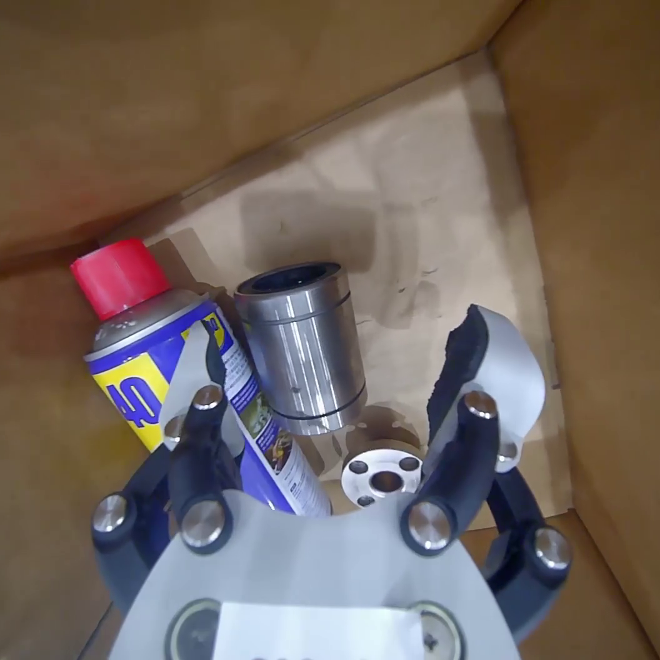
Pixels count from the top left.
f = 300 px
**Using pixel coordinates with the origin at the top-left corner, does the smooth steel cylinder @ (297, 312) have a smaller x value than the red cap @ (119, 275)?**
no

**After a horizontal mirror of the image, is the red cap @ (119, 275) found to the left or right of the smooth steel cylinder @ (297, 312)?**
right

